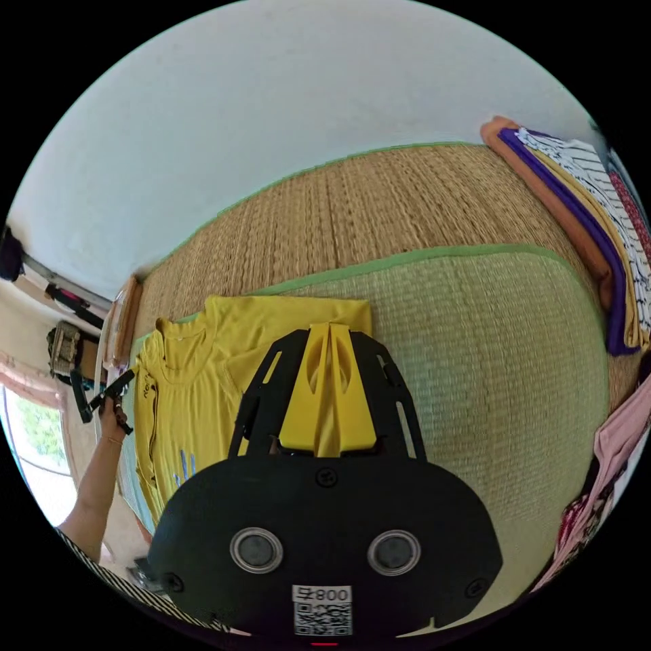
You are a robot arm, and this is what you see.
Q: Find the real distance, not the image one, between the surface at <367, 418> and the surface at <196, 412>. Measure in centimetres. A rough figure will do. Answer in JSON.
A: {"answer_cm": 36}
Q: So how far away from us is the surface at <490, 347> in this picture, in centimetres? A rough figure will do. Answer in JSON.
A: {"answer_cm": 16}
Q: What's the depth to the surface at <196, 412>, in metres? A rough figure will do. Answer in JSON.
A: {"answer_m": 0.29}
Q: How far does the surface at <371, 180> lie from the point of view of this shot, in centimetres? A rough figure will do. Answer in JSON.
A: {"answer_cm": 28}
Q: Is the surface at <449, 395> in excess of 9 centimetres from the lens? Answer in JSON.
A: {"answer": true}
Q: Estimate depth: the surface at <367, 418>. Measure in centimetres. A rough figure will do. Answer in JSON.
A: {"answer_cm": 7}
